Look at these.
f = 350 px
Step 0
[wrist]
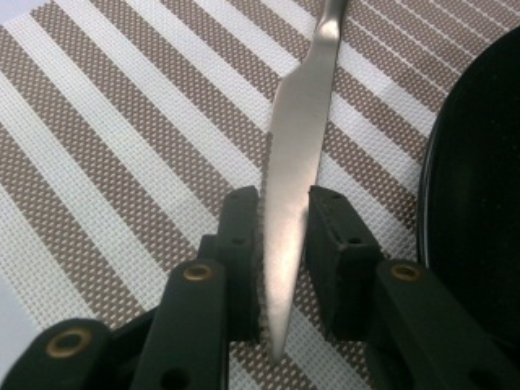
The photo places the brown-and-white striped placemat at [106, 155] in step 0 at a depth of 12.0 centimeters.
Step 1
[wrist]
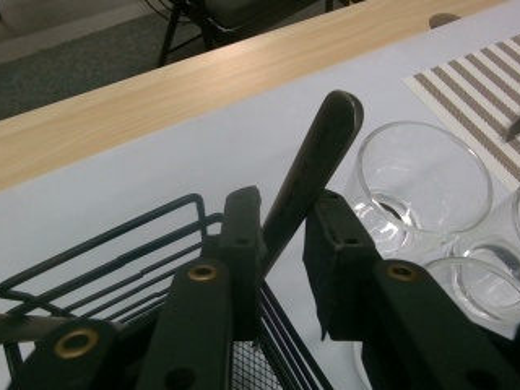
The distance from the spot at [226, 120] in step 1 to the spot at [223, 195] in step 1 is 7.6 centimeters.
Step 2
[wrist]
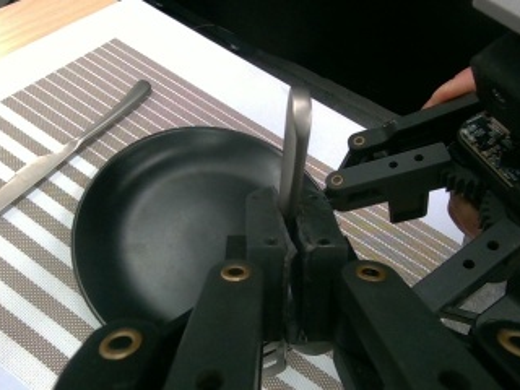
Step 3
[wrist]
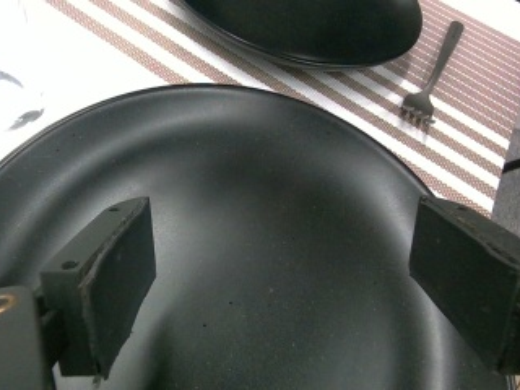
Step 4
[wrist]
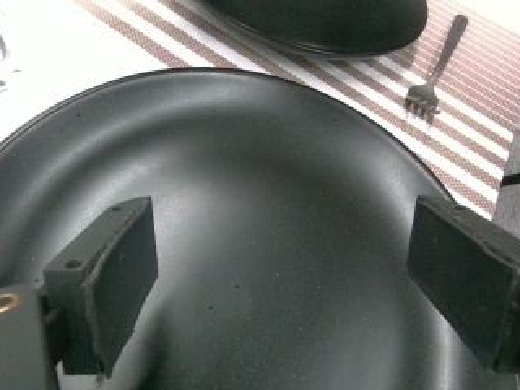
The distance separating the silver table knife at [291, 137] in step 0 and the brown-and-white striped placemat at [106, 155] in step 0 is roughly 6.4 centimeters.
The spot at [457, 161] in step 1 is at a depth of 21.0 centimeters.
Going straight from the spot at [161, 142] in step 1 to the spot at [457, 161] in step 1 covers 22.0 centimeters.
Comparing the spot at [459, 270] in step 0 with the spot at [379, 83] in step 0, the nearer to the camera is the spot at [459, 270] in step 0.
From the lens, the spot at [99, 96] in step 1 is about 34.7 centimeters away.
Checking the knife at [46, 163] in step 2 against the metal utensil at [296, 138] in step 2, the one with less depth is the metal utensil.
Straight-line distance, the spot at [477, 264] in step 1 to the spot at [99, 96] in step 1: 34.4 centimeters.
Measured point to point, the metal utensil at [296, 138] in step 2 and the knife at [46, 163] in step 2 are 29.1 centimeters apart.
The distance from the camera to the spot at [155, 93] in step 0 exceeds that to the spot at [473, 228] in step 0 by 2.6 centimeters.
